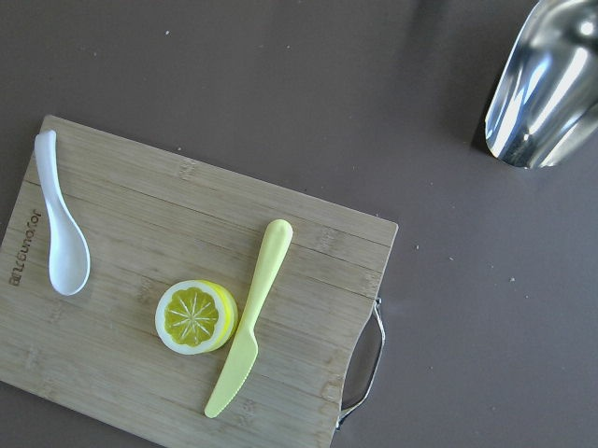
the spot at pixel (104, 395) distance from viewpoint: 36.9 cm
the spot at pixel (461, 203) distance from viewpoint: 36.5 cm
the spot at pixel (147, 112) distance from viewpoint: 39.7 cm
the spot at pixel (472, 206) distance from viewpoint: 36.4 cm
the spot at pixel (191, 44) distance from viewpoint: 39.7 cm
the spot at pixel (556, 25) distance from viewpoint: 33.8 cm
